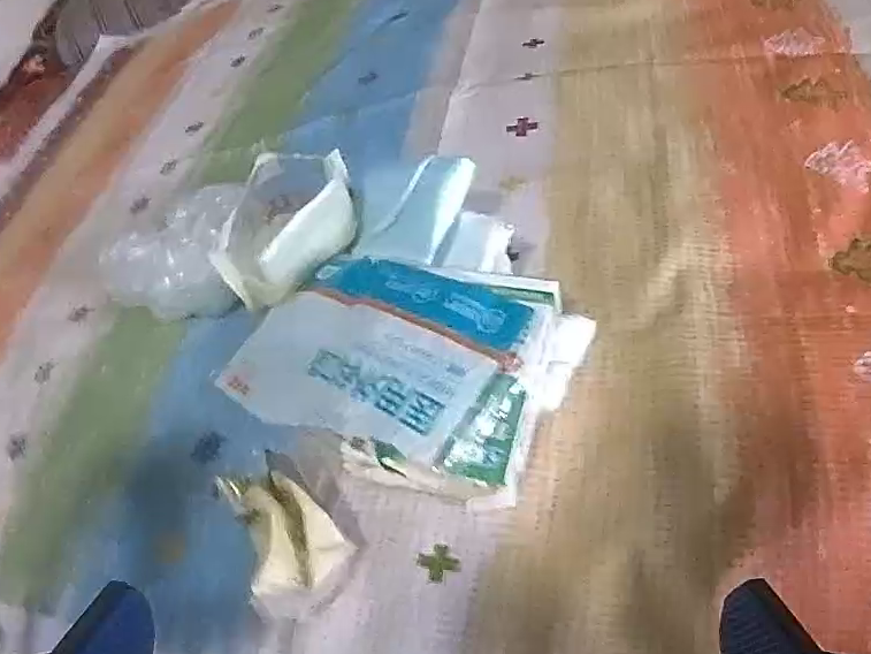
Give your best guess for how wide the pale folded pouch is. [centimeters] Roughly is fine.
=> 9 cm
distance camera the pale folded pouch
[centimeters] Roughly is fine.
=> 36 cm
